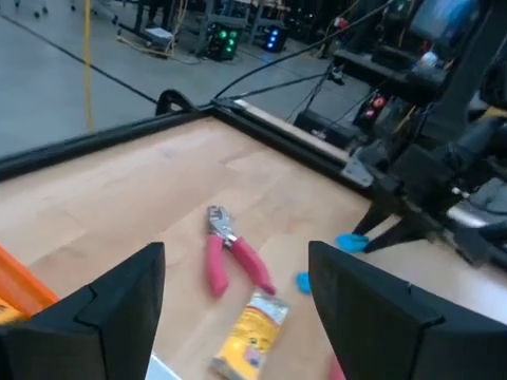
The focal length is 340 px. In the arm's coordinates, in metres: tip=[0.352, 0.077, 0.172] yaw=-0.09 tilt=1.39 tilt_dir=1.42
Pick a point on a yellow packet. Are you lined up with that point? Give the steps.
Yellow packet: at (238, 362)
Where the gripper would land if lowered vertically: below the picture
Gap right in the picture ≈ 0.067 m
Gap up in the picture ≈ 0.069 m
Picture right, in the arm's axes = (cos(yaw), sin(yaw)) = (cos(-0.09), sin(-0.09)) = (0.996, -0.090)
Picture up, in the arm's axes = (-sin(yaw), cos(yaw)) = (0.090, 0.996)
Move = gap right × picture right + gap up × picture up = 0.067 × (0.996, -0.090) + 0.069 × (0.090, 0.996) = (0.073, 0.063) m
New position = tip + move = (0.352, 0.077) + (0.073, 0.063) = (0.425, 0.140) m
Distance to move = √(0.073² + 0.063²) = 0.096 m
Lined up (within 0.02 m)? 0.096 ≥ 0.02, so no
